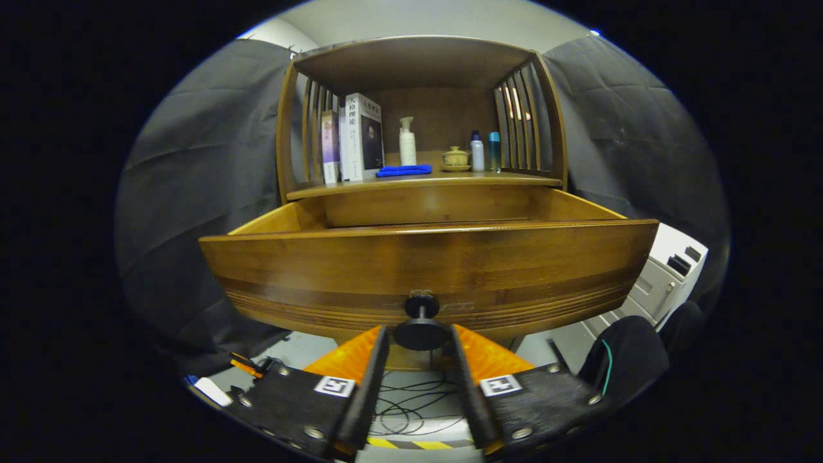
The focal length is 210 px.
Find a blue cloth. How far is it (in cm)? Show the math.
Position in the image: (389, 171)
Edges: (378, 172), (432, 168)
Apparent size = sqrt((432 - 378)^2 + (172 - 168)^2) = 54 px
Actual size: about 14.1 cm
Depth = focal length * actual size / apparent size = 210 * 14.1 / 54 = 54.8 cm
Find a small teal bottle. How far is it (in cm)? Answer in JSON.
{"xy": [496, 134], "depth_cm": 50.2}
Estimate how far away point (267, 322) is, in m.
0.20
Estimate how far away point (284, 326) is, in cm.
19.4
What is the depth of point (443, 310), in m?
0.17
